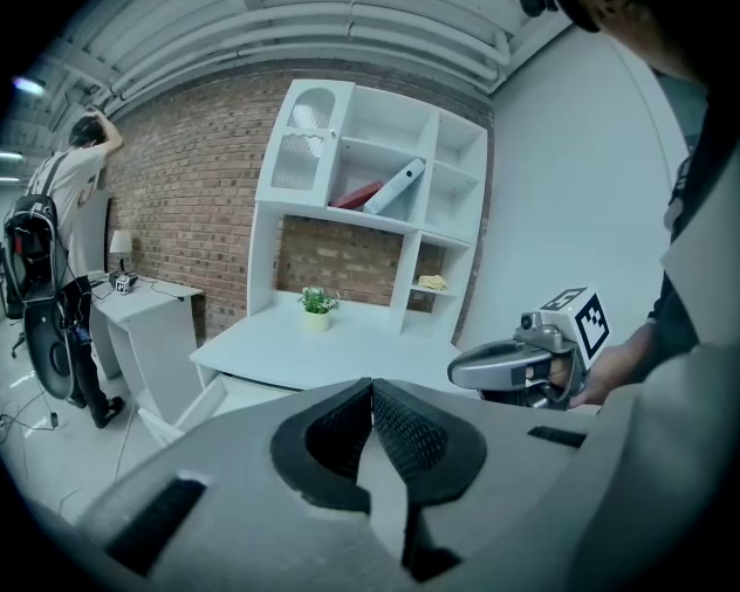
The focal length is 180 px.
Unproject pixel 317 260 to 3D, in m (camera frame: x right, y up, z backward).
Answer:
(-0.305, 0.209, -1.001)

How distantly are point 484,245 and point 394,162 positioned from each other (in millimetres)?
833

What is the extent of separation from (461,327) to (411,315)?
0.49 metres

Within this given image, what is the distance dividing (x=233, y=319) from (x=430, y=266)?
4.453ft

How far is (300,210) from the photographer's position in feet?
2.37

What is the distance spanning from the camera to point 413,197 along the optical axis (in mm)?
775

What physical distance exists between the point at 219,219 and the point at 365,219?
0.95 metres

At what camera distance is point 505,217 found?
0.90 meters

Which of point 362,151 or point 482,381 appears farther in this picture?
point 362,151

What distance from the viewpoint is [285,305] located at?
0.95 meters

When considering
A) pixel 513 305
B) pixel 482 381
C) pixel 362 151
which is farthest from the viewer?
pixel 513 305

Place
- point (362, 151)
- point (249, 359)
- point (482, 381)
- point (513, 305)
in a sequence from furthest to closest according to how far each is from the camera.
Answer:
1. point (513, 305)
2. point (362, 151)
3. point (249, 359)
4. point (482, 381)

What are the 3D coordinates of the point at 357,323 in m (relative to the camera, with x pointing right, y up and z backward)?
(-0.064, -0.144, -0.912)

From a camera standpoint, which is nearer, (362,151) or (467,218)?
(362,151)

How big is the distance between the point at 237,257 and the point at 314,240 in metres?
0.52

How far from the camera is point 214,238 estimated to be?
0.89 m

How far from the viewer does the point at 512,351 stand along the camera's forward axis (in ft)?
0.56

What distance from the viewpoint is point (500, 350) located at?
189 millimetres

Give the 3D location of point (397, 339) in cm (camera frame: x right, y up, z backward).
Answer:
(12.7, -20.4, -80.2)

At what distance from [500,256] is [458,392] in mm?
893

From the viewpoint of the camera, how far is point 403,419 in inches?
2.80

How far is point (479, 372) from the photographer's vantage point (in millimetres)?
150

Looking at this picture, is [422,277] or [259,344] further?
[422,277]
